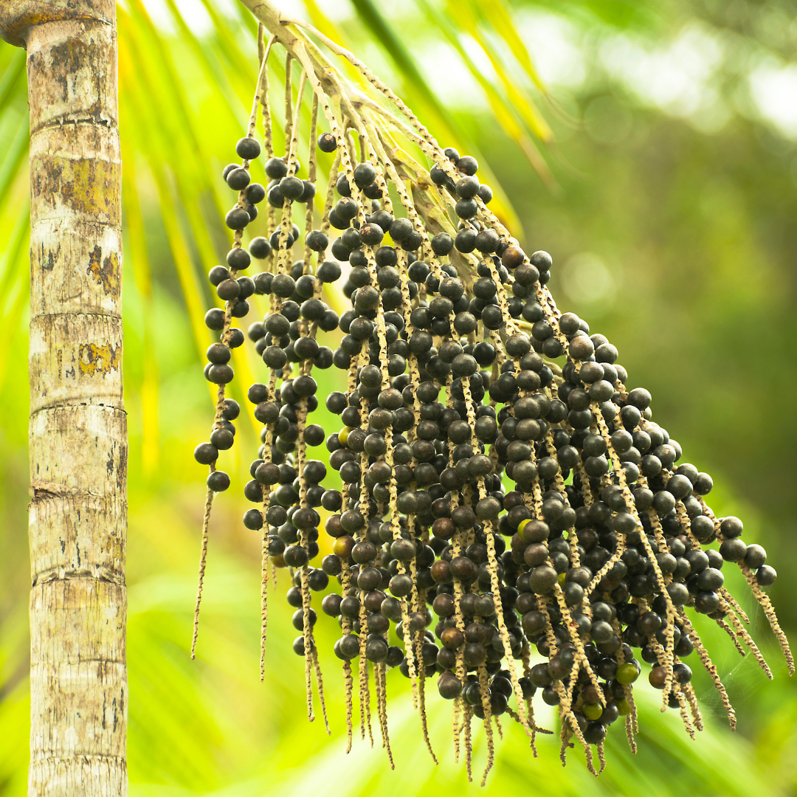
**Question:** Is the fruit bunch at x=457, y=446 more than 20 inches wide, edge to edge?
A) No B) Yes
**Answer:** A) No

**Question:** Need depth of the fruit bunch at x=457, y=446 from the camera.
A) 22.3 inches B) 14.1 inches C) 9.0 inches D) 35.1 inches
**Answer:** A) 22.3 inches

